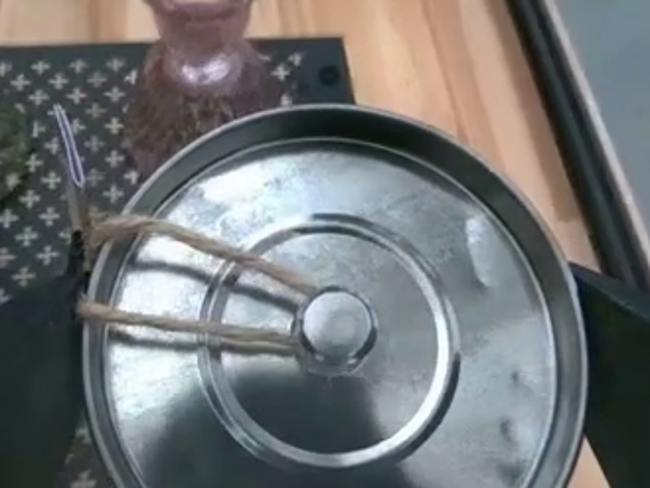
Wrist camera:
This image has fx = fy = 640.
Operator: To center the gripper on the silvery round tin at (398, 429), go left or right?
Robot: Right, that's it.
